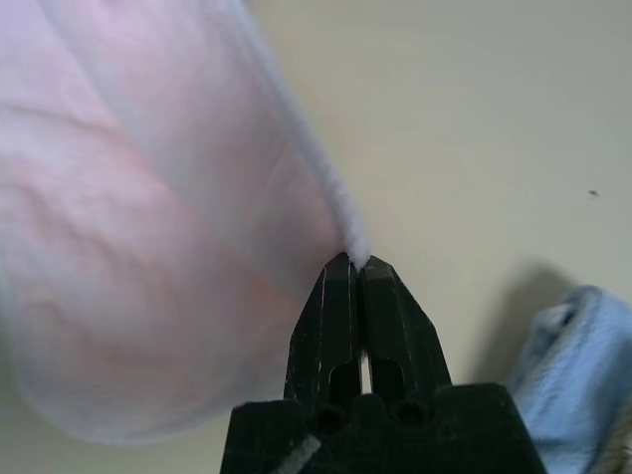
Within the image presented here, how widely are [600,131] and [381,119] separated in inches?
7.09

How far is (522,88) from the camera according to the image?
0.977ft

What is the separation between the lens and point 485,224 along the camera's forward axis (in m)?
0.256

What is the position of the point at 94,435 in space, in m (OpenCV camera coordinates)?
(-0.087, 0.078, 0.151)

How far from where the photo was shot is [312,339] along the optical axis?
0.296 feet

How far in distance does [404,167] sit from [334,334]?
18.6 centimetres

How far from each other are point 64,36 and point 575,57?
14.28 inches

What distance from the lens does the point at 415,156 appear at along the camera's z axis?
259 mm

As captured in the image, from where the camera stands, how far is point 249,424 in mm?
65

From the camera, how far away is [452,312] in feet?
0.768

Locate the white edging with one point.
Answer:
[340, 203]

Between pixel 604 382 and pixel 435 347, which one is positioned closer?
pixel 435 347

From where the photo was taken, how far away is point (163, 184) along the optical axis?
0.183 m

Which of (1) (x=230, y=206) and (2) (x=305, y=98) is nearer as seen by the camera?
(1) (x=230, y=206)

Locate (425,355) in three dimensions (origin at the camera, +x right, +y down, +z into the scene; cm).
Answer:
(2.3, 2.5, 8.1)

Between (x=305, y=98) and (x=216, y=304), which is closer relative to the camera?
(x=216, y=304)

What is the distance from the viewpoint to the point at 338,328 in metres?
0.092

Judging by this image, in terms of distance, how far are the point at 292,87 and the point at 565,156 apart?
0.205 m
